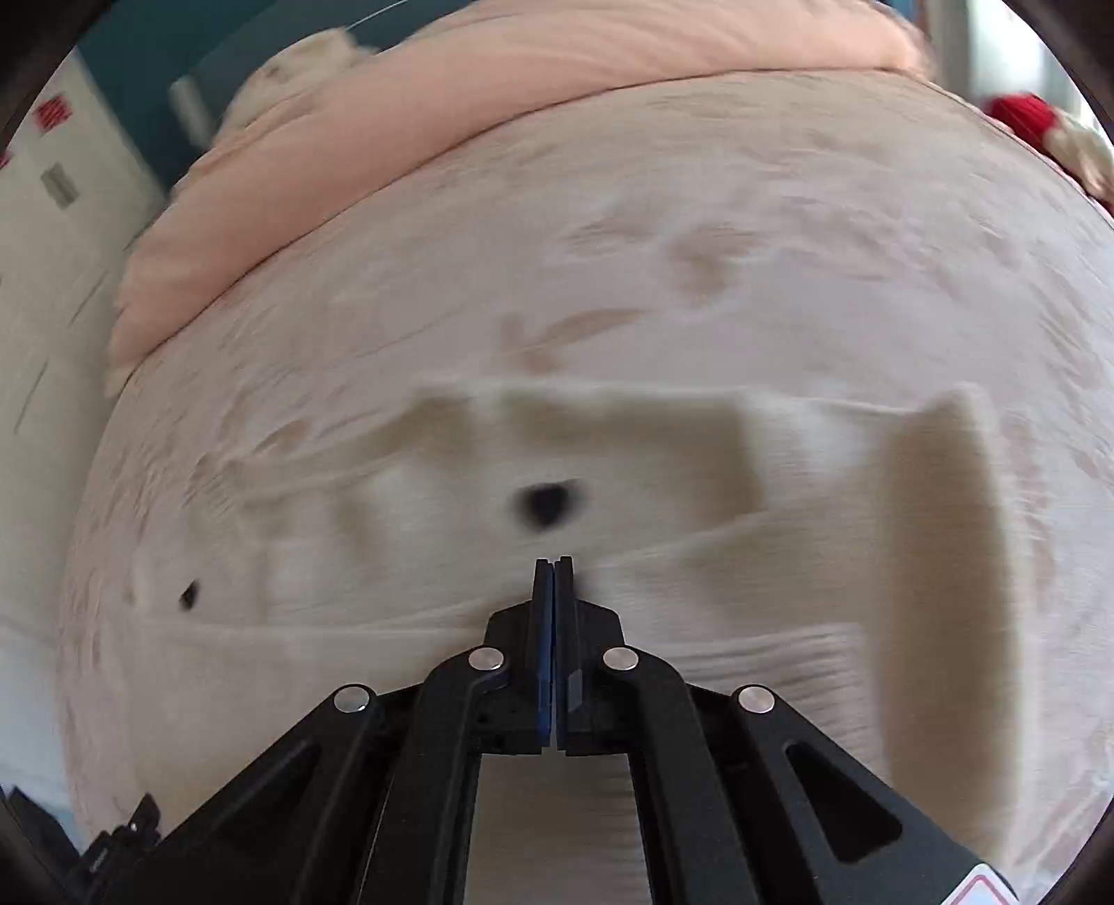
### Judging by the image, how wide do you think the small black heart at pixel <547, 504> is?
0.8 in

### Tell me: the pink duvet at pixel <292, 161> or the small black heart at pixel <547, 504>, which is nearer the camera?
the small black heart

